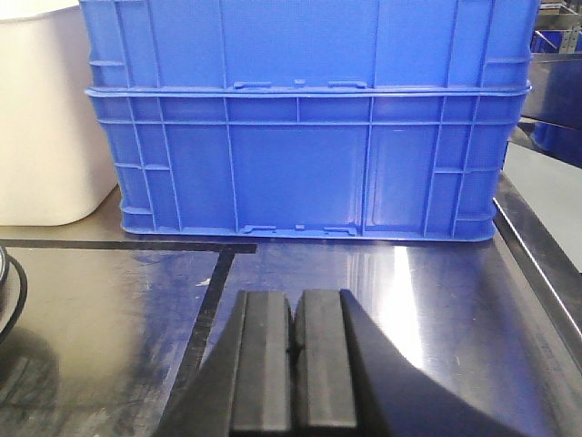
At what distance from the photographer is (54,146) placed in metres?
0.483

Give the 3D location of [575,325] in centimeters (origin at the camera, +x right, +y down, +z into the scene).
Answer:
(22.8, 9.5, 36.3)

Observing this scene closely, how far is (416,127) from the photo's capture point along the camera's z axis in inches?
16.86

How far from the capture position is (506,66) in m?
0.398

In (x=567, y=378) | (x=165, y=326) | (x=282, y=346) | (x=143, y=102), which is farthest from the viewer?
(x=143, y=102)

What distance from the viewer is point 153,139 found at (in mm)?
454

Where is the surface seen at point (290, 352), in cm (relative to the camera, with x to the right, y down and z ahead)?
(0.0, 2.9, 9.1)

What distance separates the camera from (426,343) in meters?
0.356

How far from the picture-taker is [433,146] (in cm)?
43.6

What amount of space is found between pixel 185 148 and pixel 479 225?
12.34 inches

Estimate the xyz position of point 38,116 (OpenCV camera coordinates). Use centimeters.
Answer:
(-25.4, -9.1, 46.3)

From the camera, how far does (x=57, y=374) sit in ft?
1.124

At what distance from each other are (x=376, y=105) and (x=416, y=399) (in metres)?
0.376

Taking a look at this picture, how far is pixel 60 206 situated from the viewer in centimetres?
51.7

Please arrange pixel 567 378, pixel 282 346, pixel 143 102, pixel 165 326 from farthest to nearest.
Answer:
pixel 143 102 > pixel 165 326 > pixel 567 378 > pixel 282 346

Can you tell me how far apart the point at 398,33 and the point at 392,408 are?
1.241ft

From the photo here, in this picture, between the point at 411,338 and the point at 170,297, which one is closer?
the point at 411,338

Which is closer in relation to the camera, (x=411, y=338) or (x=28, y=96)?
(x=411, y=338)

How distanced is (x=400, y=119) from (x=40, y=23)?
34.9cm

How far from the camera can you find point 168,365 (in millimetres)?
347

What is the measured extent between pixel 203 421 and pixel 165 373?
0.297 meters

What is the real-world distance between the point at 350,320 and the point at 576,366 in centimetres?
32.3

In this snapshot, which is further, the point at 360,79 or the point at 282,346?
the point at 360,79
